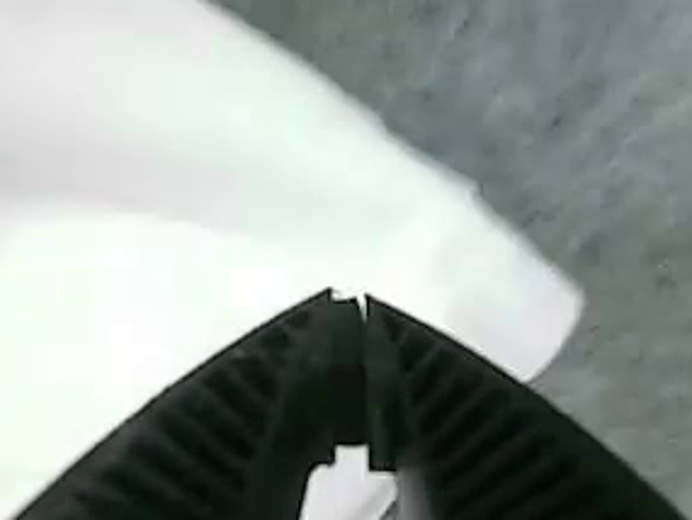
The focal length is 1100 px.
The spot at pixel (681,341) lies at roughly 168 mm from the camera.
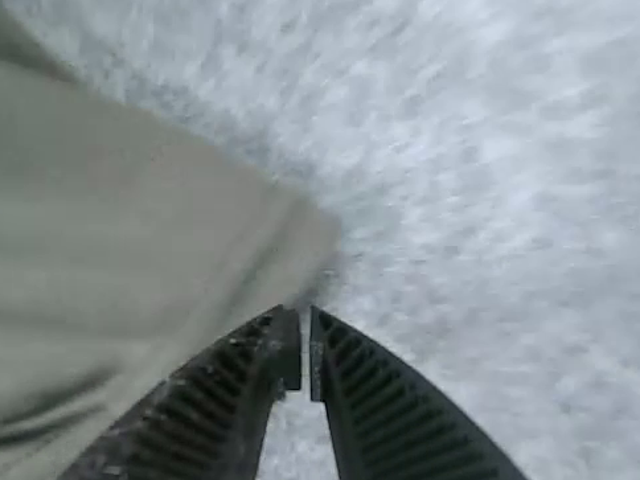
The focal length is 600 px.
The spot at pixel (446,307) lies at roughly 166 mm from the camera.
